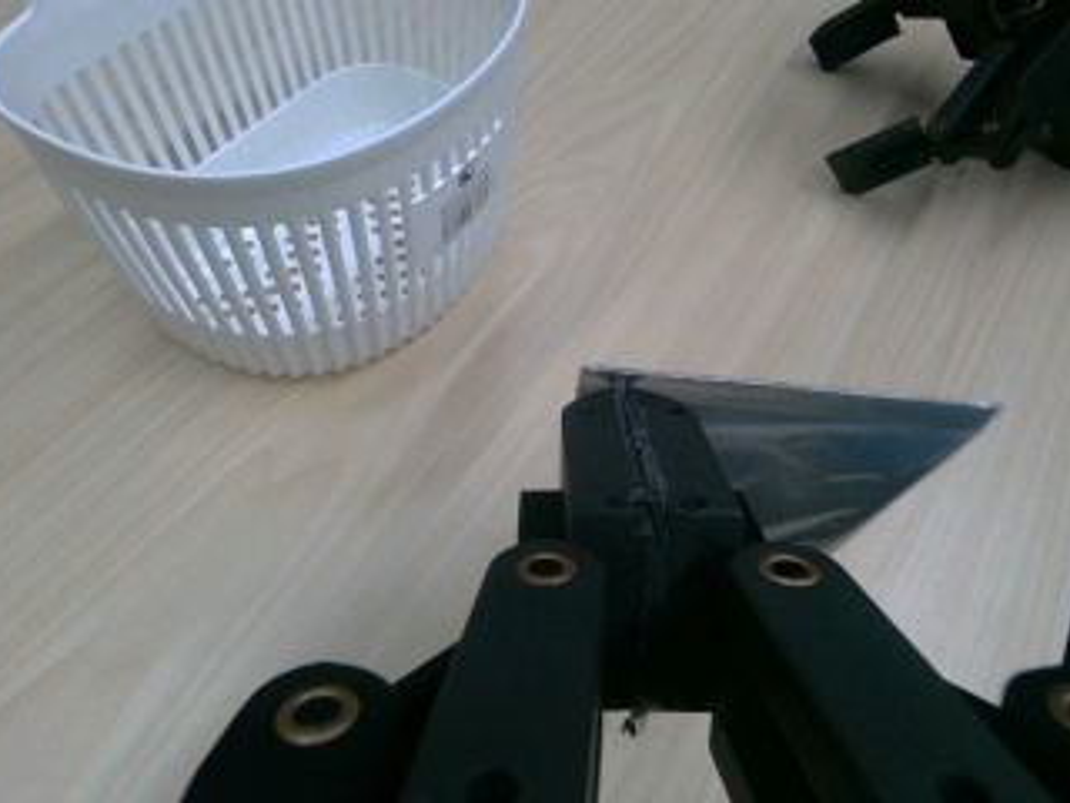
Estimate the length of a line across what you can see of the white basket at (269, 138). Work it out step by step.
Real size ≈ 13.0 cm
Edge pixels: (58, 187), (503, 187)
Size in the image = 503 − 58 = 445 px
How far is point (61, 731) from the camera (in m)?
0.198
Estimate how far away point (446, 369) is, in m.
0.270
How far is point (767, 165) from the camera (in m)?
0.348
